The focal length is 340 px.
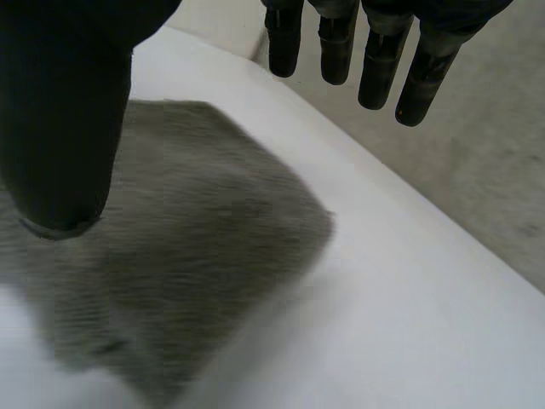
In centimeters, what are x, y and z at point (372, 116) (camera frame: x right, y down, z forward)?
(23.0, -19.0, 74.7)

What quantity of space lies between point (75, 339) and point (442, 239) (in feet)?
1.672

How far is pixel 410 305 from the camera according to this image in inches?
12.40

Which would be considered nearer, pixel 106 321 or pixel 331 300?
pixel 106 321

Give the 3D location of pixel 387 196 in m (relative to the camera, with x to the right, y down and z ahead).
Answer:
(0.191, -0.009, 0.546)

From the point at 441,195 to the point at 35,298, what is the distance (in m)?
0.683

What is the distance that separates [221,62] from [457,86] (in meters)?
0.476

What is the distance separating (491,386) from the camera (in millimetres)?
279

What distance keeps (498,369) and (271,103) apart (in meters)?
0.525

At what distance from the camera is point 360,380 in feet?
0.707

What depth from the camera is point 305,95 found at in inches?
33.76

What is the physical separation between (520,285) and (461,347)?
13.09 inches

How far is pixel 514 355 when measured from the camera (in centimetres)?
33.9

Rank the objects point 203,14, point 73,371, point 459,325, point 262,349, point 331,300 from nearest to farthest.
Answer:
1. point 73,371
2. point 262,349
3. point 331,300
4. point 459,325
5. point 203,14

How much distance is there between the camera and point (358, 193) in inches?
18.97

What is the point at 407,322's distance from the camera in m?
0.291

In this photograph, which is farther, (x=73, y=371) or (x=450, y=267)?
(x=450, y=267)

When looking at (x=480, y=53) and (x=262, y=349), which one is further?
(x=480, y=53)

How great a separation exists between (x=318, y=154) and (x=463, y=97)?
0.324 m

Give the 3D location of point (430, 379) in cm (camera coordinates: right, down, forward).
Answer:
(12.0, 13.3, 24.8)

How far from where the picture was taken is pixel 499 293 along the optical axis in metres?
0.456

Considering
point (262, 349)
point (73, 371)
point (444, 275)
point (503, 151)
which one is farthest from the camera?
point (503, 151)

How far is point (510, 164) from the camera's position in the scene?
587 mm
